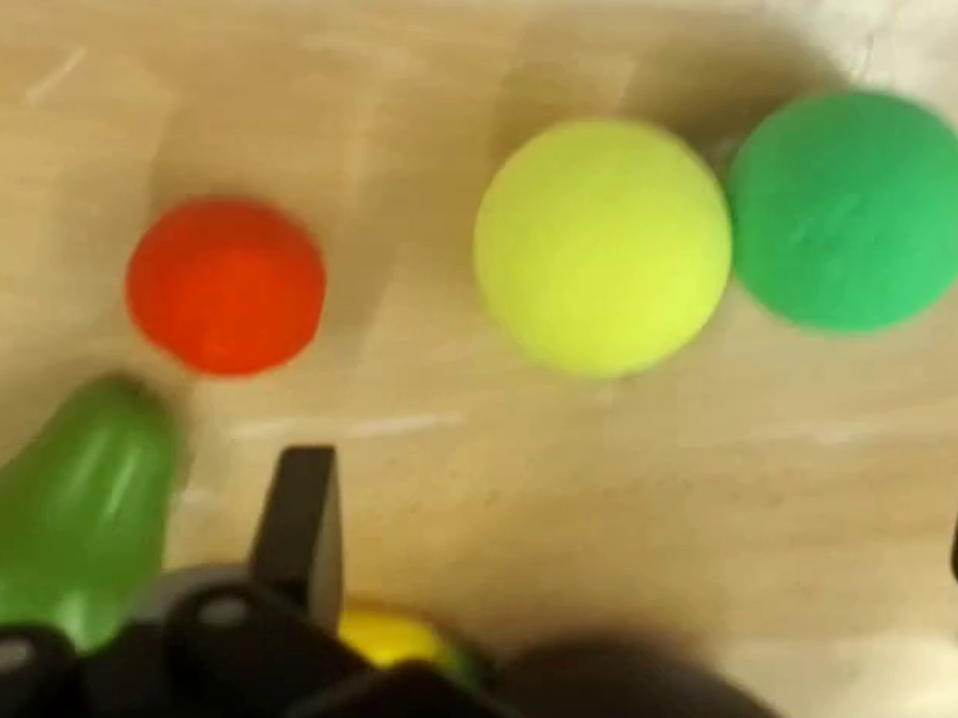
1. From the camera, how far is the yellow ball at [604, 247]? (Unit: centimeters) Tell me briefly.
Along the camera's viewing axis, the yellow ball at [604, 247] is 25.6cm out.
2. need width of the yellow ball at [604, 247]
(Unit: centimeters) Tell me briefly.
From the image, the width of the yellow ball at [604, 247] is estimated at 6.1cm.
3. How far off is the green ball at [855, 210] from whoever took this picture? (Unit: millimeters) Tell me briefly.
The depth of the green ball at [855, 210] is 257mm.
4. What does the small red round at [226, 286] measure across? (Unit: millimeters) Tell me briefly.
To grasp the small red round at [226, 286], the gripper must open about 47mm.
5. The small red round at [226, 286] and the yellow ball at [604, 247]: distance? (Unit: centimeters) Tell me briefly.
From the small red round at [226, 286] to the yellow ball at [604, 247] it is 8.5cm.
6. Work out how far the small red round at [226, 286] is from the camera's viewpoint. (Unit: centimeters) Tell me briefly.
The small red round at [226, 286] is at a depth of 25.3cm.
